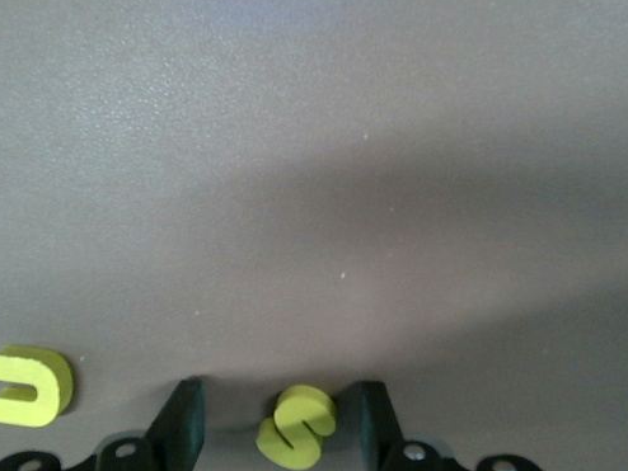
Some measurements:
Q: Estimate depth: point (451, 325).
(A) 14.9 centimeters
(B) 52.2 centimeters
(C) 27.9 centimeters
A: A
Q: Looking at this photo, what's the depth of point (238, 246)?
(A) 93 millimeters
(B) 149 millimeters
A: B
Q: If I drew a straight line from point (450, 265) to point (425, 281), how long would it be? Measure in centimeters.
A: 0.9 centimeters
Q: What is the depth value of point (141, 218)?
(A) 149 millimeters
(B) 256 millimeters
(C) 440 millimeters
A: A
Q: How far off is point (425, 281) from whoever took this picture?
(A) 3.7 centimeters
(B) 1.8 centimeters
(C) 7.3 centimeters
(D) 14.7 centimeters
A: D
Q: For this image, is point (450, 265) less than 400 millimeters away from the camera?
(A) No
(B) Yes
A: B
